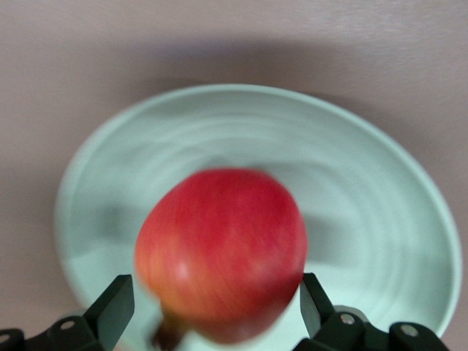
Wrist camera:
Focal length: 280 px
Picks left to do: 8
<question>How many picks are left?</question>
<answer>8 picks</answer>
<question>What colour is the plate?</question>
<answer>Pale green</answer>
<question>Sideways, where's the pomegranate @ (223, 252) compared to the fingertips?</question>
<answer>0.005 m right</answer>
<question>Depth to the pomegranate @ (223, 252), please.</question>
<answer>0.120 m</answer>
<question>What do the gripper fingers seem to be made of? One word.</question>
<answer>Plastic</answer>
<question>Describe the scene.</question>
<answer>A round red fruit with some yellowish streaks sits on a pale green plate, close to the camera. Two black gripper fingers reach in from the bottom corners. The plate rests on a plain, blurry brownish surface.</answer>
